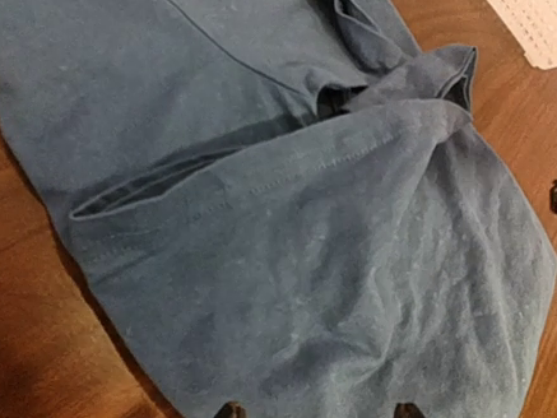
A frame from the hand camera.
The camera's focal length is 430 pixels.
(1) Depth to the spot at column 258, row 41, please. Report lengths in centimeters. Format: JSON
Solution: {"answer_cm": 20.1}
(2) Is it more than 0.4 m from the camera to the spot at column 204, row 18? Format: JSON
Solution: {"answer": false}
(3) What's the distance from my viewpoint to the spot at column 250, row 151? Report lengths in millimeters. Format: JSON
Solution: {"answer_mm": 170}
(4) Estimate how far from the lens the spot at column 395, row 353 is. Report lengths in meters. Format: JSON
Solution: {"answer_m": 0.184}
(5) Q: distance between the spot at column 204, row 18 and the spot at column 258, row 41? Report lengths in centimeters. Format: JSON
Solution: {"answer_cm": 2.9}
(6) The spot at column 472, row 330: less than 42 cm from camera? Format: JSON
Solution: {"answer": true}
